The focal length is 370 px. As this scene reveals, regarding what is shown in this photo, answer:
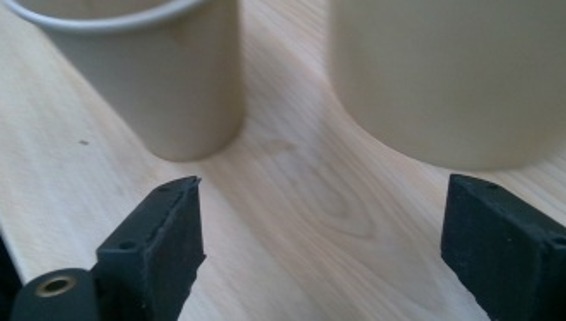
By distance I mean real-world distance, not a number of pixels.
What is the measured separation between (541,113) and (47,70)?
0.771 feet

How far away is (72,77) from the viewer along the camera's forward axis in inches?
8.01

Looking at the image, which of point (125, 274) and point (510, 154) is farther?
point (510, 154)

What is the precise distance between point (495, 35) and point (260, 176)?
0.10 m

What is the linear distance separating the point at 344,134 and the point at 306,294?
7.6 centimetres

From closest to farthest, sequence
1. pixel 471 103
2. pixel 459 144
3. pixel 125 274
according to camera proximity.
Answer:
pixel 125 274 → pixel 471 103 → pixel 459 144

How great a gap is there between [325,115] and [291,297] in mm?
87

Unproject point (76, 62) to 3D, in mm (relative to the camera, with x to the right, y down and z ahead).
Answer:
(-63, -30, 115)

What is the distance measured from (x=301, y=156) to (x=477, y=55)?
0.08 metres

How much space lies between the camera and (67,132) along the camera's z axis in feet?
0.60

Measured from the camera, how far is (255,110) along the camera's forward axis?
18.5 cm

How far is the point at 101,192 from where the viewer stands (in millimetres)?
167

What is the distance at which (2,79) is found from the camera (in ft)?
0.67

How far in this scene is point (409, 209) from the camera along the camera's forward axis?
0.509 ft

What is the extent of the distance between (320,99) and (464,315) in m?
0.11

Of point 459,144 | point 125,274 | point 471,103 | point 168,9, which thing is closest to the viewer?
point 125,274

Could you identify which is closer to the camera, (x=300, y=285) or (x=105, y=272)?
(x=105, y=272)

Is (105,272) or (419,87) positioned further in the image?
(419,87)

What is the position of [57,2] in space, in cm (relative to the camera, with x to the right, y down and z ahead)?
(-7.5, -5.2, 12.5)

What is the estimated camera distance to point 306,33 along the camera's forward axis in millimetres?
213

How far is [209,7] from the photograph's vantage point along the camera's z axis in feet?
0.36

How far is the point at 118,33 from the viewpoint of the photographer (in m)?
0.10

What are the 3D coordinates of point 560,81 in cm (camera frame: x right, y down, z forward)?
(8.3, -2.4, 11.0)
